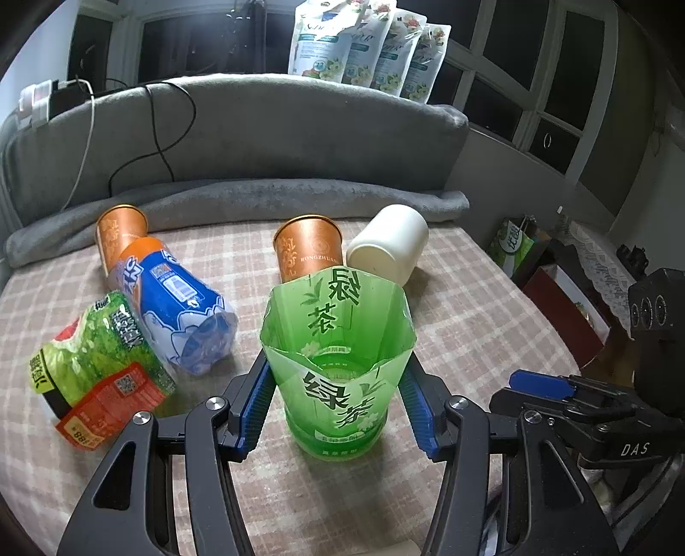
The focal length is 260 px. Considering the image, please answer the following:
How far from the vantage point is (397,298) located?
0.11m

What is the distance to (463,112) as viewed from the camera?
109.8cm

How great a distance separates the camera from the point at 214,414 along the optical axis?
0.07 meters

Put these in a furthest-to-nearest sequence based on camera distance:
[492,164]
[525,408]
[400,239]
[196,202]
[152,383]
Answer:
1. [492,164]
2. [196,202]
3. [400,239]
4. [152,383]
5. [525,408]

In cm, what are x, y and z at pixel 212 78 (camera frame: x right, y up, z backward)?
(-15.7, 26.0, -22.7)

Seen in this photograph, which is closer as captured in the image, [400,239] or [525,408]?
[525,408]

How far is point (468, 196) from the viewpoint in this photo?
511mm

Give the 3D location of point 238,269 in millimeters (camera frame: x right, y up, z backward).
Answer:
(-107, 16, -272)

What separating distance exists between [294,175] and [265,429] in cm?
33.0

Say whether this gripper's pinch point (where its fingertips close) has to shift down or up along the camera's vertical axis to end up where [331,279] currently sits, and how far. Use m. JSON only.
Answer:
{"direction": "up", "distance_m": 0.037}

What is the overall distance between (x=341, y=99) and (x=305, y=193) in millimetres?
147

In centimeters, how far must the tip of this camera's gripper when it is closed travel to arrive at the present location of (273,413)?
8.5

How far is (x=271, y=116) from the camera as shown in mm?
286

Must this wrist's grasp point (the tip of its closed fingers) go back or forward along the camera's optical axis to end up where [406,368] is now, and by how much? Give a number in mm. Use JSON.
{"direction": "back", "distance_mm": 31}

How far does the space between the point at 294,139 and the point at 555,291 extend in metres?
0.70

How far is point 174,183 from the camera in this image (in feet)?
0.95

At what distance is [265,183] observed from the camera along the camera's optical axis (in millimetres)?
323

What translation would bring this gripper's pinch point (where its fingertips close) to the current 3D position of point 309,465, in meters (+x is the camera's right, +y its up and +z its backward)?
(-0.019, -0.089, -0.017)

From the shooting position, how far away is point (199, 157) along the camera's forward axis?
0.939 feet

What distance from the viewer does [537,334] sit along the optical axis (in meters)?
0.28

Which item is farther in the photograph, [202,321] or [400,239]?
[400,239]

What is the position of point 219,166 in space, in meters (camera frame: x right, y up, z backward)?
(-0.160, 0.161, -0.307)

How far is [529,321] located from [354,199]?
12.18 inches

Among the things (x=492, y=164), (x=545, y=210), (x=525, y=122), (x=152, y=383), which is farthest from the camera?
(x=525, y=122)

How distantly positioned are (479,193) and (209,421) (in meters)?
0.63

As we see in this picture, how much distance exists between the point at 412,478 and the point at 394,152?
0.43m
